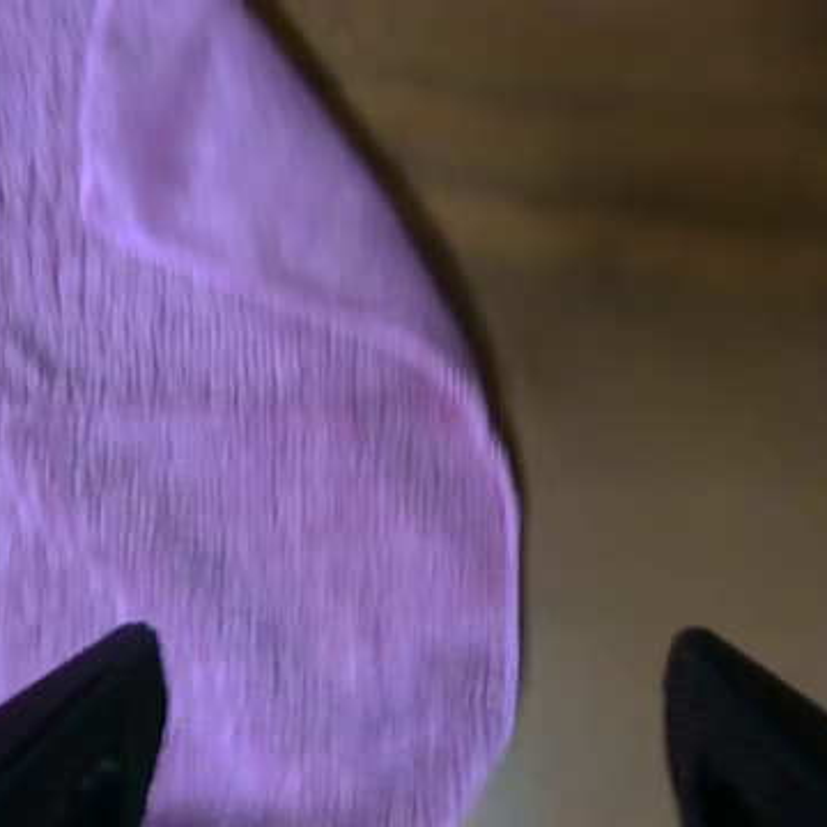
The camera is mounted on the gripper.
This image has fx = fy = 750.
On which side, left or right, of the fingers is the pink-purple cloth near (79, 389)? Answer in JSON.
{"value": "left"}

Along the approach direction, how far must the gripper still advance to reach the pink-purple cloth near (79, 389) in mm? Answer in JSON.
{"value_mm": 120}

